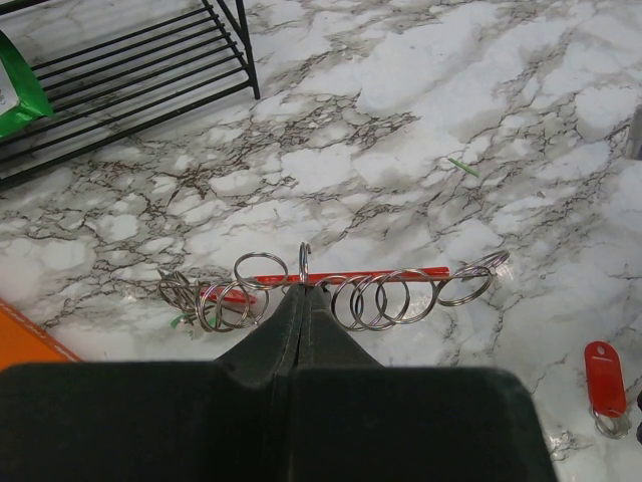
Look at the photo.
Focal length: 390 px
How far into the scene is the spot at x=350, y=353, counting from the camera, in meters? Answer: about 0.084 meters
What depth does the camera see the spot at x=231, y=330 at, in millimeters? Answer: about 252 millimeters
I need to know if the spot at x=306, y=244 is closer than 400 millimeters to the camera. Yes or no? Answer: yes
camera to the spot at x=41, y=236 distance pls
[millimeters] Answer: about 291 millimeters
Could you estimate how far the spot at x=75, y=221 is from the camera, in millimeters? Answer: about 297 millimeters
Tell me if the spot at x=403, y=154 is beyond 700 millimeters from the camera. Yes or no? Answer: no
